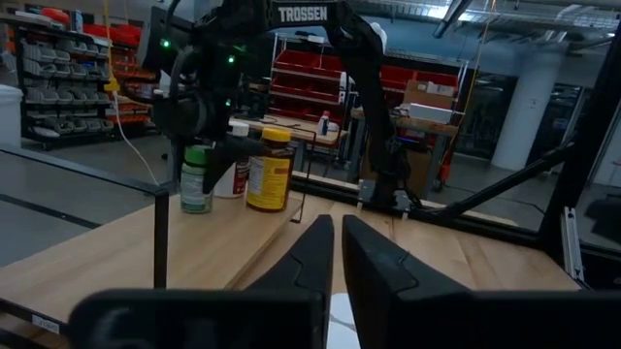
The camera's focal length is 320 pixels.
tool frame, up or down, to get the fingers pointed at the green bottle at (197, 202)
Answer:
Down.
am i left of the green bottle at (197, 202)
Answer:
No.
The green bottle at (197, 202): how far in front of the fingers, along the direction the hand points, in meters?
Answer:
0.341m.
